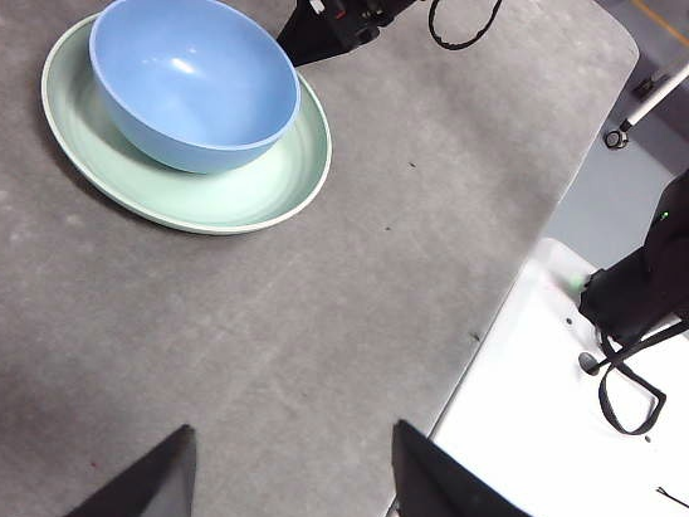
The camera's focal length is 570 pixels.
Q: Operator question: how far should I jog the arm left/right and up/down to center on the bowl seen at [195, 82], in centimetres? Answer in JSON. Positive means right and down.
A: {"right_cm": -8, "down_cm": -8}
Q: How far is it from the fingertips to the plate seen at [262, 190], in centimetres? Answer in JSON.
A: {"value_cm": 31}
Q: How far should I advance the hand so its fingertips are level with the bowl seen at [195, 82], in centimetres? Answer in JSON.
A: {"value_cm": 36}
